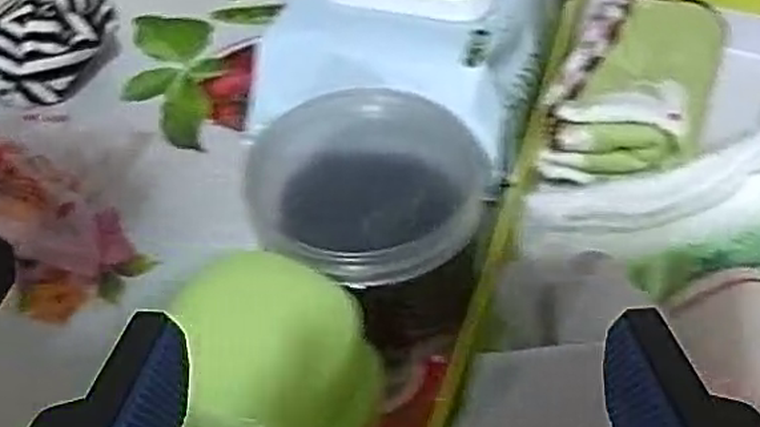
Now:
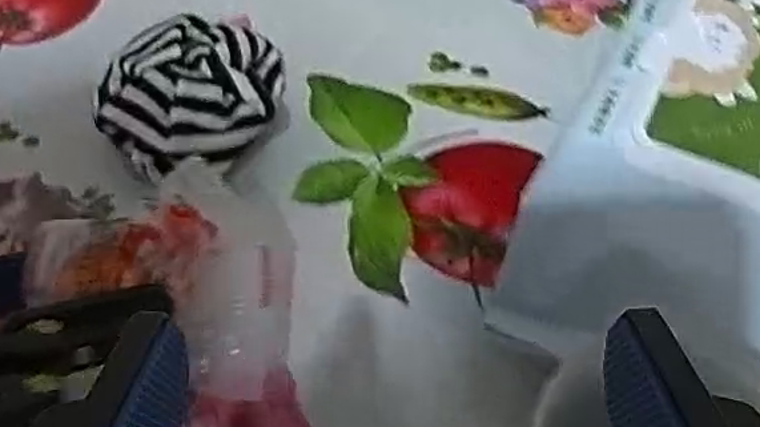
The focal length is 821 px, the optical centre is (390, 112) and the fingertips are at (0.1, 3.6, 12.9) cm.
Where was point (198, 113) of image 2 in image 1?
[43, 43]
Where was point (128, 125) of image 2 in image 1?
out of view
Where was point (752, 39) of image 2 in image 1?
out of view
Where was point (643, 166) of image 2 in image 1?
[345, 2]
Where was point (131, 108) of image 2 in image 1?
out of view
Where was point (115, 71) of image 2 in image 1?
out of view
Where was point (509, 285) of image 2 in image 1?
[260, 106]
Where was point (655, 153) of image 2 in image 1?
out of view
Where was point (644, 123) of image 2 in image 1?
out of view
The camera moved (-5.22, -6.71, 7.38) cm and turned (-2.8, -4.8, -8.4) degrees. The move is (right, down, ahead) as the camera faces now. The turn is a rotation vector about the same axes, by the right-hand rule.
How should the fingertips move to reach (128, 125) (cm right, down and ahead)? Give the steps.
Match in image 1: out of view, so can't triangulate
Depth by eye ≈ 27.7 cm
Right of the camera ≈ -9.2 cm
Down from the camera ≈ 0.5 cm
From the fingertips = (right, down, depth) − fingertips = (-9.2, 0.5, 27.7) − (0.1, 3.6, 12.9) = (-9.3, -3.1, 14.8) cm
If I closed now, would that point be between the fingertips? no
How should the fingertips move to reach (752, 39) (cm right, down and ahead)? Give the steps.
Match in image 1: out of view, so can't triangulate
Depth by eye ≈ 24.1 cm
Right of the camera ≈ 11.4 cm
Down from the camera ≈ -2.3 cm
From the fingertips = (right, down, depth) − fingertips = (11.4, -2.3, 24.1) − (0.1, 3.6, 12.9) = (11.3, -5.9, 11.2) cm
If I closed now, would that point be between the fingertips? no
